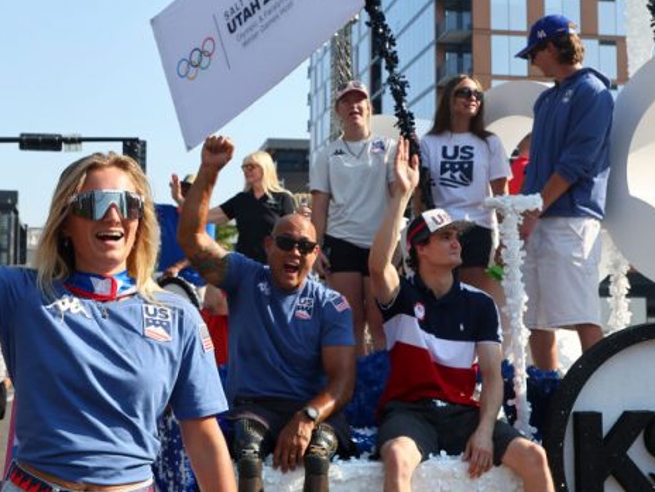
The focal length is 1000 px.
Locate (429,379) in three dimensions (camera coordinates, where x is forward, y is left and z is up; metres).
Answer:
(3.98, -0.41, -0.54)

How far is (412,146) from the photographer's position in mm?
5441

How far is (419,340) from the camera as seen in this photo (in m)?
4.04

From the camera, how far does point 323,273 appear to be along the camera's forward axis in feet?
18.7

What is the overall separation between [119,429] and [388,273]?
6.88 feet

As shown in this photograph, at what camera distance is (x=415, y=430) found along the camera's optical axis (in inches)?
151

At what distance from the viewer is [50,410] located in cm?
226

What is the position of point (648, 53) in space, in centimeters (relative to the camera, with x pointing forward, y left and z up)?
(669, -215, 129)

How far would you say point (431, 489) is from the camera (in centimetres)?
374

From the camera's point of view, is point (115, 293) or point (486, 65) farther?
point (486, 65)

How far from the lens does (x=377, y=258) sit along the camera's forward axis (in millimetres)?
4218

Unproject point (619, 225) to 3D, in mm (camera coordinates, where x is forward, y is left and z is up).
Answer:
(5285, -1549, 108)

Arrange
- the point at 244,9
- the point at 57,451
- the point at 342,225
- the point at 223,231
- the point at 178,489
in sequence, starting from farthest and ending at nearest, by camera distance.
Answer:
the point at 223,231
the point at 244,9
the point at 342,225
the point at 178,489
the point at 57,451

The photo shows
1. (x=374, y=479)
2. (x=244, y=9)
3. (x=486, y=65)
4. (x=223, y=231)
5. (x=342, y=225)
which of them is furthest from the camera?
(x=223, y=231)

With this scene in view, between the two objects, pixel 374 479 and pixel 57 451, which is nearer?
pixel 57 451

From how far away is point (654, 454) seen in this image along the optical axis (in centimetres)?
403

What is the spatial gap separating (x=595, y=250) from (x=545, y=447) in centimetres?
160

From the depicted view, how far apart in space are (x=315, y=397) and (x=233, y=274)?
0.66 meters

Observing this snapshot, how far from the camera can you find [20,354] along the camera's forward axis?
2.31 m

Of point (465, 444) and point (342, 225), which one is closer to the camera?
point (465, 444)

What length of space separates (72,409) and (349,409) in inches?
101

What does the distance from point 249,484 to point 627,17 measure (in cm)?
457

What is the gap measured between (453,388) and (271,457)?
807 mm
